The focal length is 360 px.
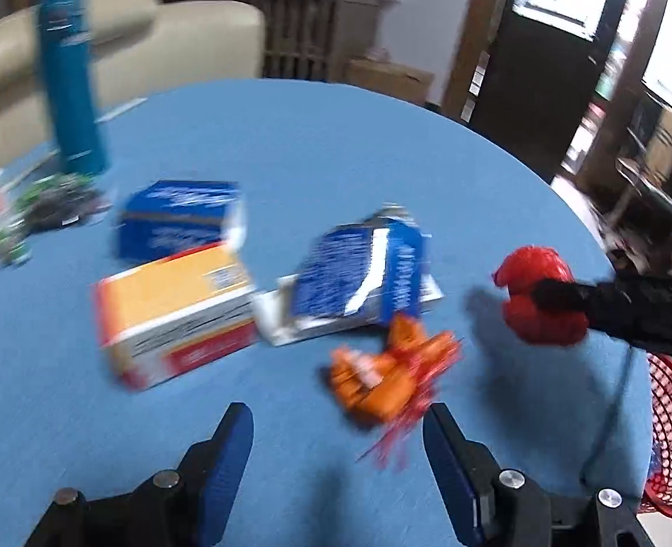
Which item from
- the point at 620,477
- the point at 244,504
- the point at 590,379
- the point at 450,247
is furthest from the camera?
the point at 450,247

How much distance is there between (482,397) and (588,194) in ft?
8.835

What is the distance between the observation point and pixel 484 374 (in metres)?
0.220

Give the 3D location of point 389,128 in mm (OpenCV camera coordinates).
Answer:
(80, -220, 502)

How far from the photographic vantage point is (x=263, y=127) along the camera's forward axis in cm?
44.9

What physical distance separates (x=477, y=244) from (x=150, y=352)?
290 millimetres

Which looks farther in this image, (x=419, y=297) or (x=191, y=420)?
(x=419, y=297)

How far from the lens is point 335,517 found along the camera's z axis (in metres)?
0.147

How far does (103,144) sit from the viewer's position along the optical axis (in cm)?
33.8

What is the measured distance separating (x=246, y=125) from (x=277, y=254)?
10.66 inches

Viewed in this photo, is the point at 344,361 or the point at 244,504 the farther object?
the point at 344,361

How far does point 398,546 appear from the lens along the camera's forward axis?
138mm

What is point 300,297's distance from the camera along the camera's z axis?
21.7cm

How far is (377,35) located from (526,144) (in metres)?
1.276

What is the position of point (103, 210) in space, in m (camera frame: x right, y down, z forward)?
(-0.228, -0.070, 0.294)

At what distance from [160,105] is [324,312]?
0.525 m

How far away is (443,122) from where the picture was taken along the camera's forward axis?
0.577m

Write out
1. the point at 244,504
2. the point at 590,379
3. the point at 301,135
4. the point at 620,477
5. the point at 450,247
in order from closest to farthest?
the point at 244,504, the point at 620,477, the point at 590,379, the point at 450,247, the point at 301,135

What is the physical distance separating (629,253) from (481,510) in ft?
7.882

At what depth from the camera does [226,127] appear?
1.447ft

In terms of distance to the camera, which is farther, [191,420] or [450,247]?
[450,247]

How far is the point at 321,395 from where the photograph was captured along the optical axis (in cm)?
19.6

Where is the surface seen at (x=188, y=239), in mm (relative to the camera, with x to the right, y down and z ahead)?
(-104, -26, 238)
